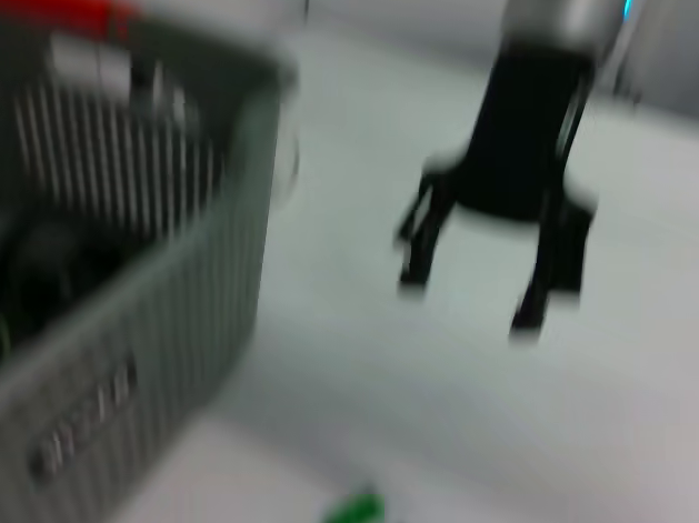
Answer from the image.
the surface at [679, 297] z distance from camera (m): 0.559
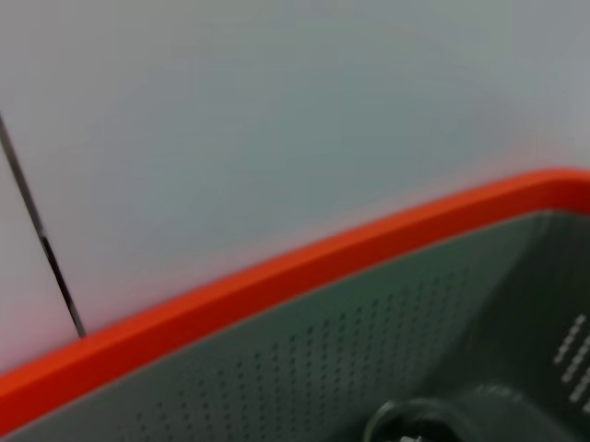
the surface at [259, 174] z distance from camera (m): 0.228
